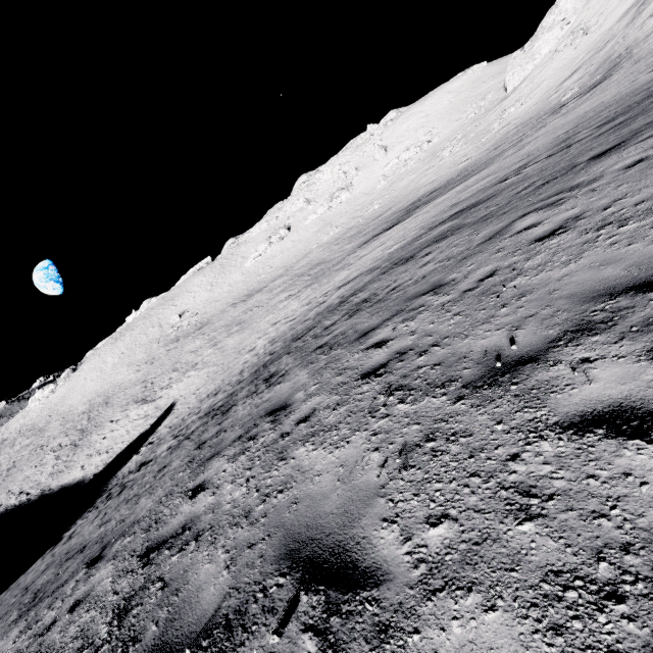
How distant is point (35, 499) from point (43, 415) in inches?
1738

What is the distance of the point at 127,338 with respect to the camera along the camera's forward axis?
232ft

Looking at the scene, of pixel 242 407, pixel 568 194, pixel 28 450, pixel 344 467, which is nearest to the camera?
pixel 344 467

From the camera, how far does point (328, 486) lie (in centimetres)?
347

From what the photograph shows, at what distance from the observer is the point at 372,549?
8.11ft

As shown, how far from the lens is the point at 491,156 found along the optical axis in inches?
1216

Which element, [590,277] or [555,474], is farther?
[590,277]

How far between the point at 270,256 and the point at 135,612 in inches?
2647

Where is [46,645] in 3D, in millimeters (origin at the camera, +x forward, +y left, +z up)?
(4215, 3616, -4116)

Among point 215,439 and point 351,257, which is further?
point 351,257

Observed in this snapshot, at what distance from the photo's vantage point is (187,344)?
49.5 metres

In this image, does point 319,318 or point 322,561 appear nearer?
point 322,561

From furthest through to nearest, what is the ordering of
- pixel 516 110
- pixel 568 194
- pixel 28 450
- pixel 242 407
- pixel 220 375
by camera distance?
pixel 28 450
pixel 516 110
pixel 220 375
pixel 242 407
pixel 568 194

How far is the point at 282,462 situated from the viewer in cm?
455

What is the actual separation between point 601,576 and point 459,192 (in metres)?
22.6

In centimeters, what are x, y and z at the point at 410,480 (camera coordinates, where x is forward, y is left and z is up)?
(284, -73, -134)

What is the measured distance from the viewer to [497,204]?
11.0 metres

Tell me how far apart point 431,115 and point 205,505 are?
72.9m

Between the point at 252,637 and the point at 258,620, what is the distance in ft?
0.33

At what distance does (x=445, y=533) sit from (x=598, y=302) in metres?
2.95

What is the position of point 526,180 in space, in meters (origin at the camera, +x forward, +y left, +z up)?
(11.55, -7.10, 5.18)

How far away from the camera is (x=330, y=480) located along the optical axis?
3541mm

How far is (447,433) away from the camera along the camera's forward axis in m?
3.08
